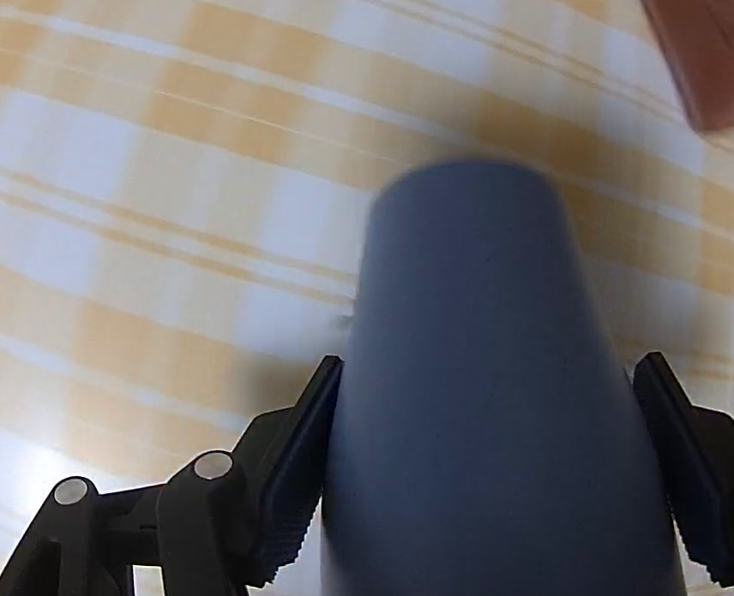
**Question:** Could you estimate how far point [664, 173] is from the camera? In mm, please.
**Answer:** approx. 181 mm

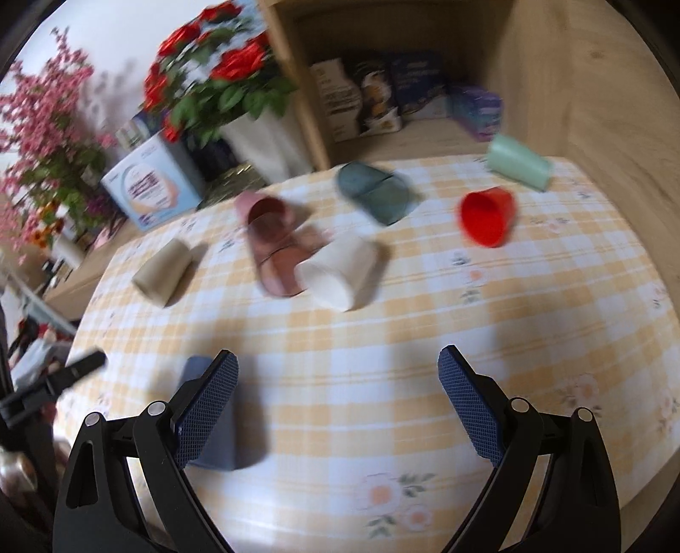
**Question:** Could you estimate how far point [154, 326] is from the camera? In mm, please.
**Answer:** approx. 340 mm

